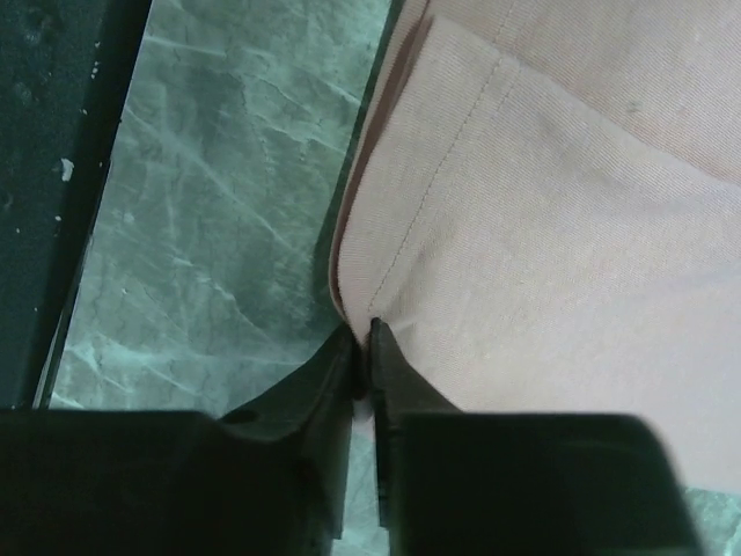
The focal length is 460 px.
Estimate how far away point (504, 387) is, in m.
0.169
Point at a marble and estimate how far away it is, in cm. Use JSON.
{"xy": [204, 304], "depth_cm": 13.7}
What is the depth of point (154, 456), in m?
0.035
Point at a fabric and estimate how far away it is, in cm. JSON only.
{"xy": [538, 226], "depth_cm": 14.5}
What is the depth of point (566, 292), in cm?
15.6
